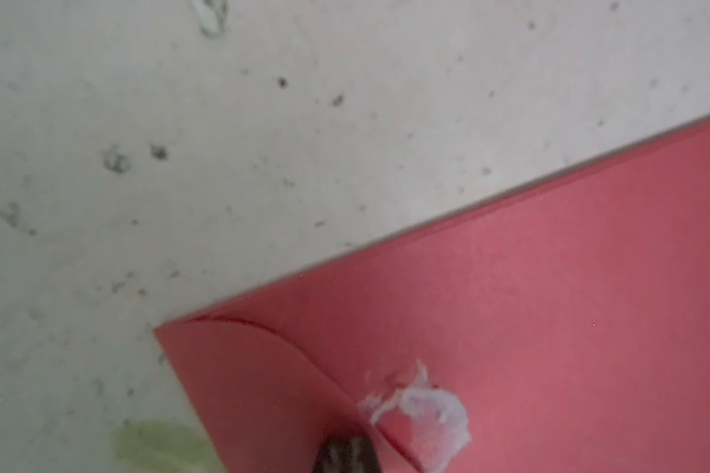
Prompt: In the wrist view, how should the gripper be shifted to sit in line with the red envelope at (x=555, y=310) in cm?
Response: 4.1cm to the right, 2.8cm up.

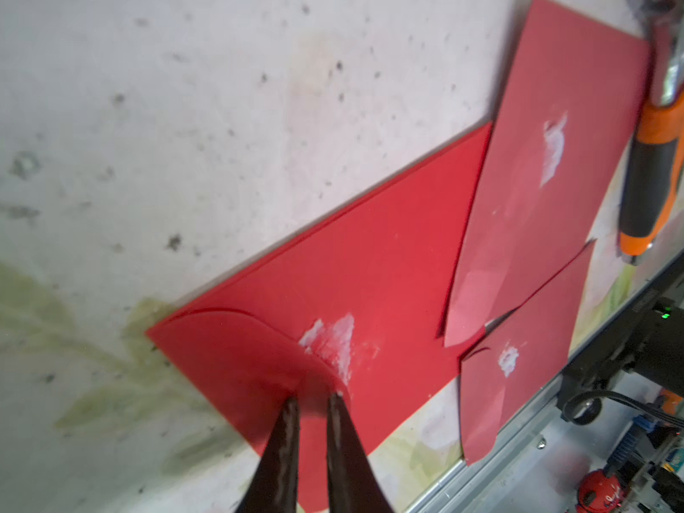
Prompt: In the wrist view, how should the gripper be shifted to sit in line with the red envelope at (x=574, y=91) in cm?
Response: 9.4cm to the right, 8.9cm up.

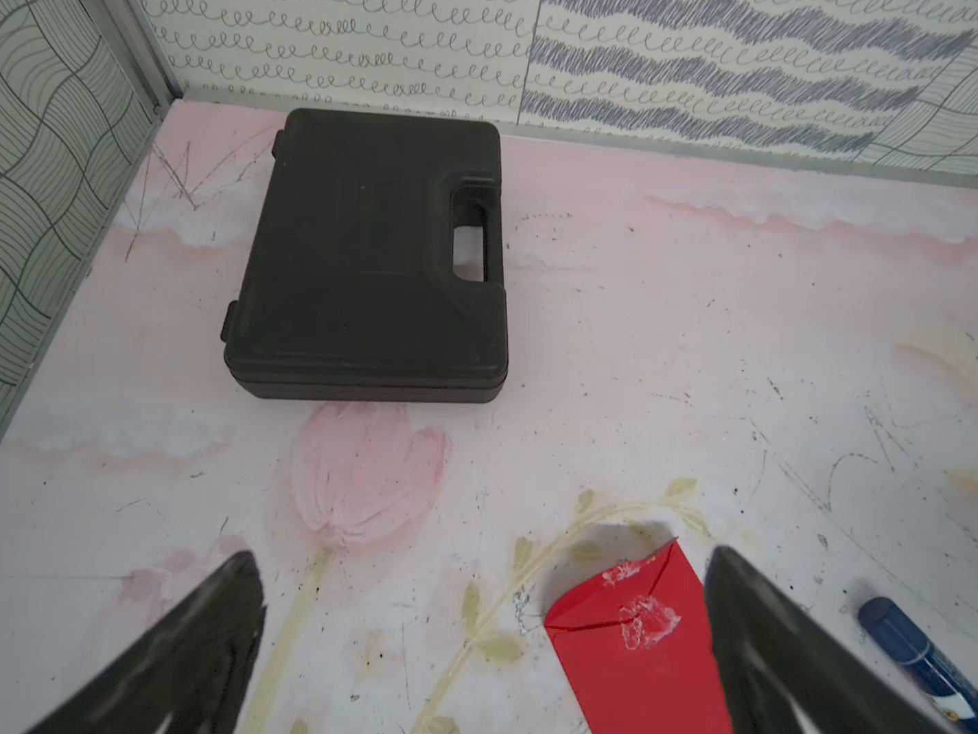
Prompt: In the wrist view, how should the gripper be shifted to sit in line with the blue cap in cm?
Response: 26.0cm to the right, 21.3cm down.

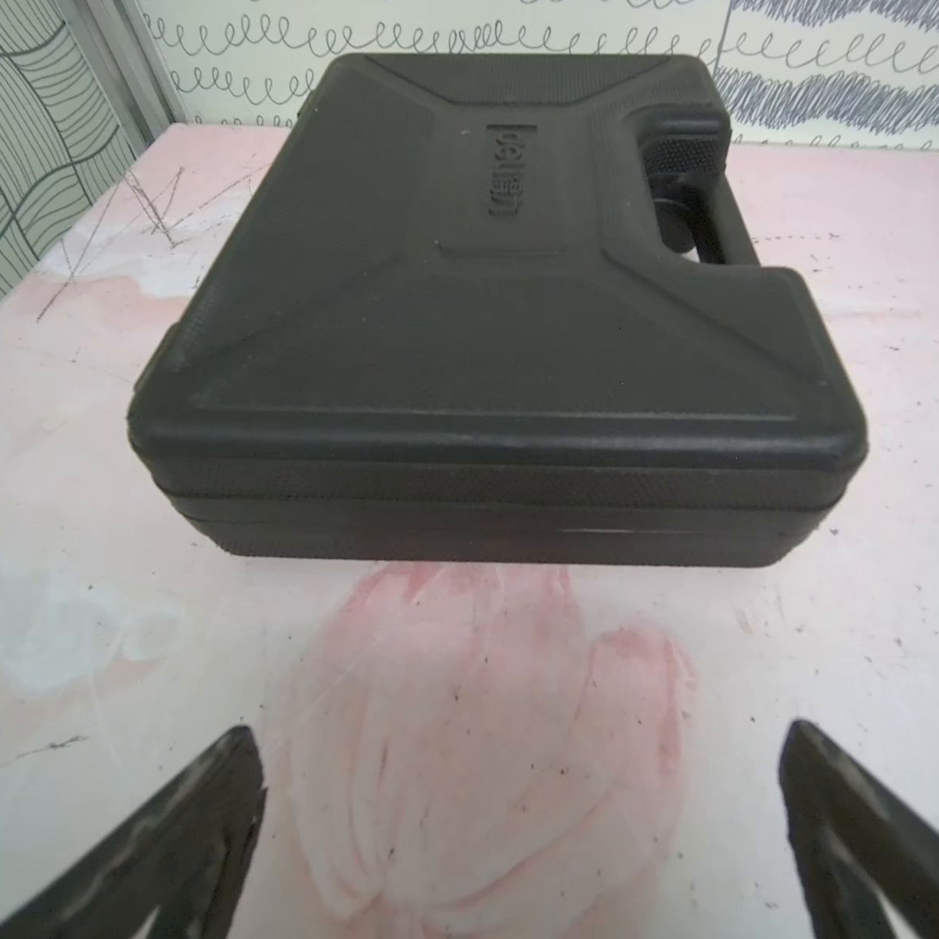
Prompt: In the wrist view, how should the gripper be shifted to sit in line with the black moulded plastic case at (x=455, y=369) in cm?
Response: 1.6cm to the left, 4.7cm up.

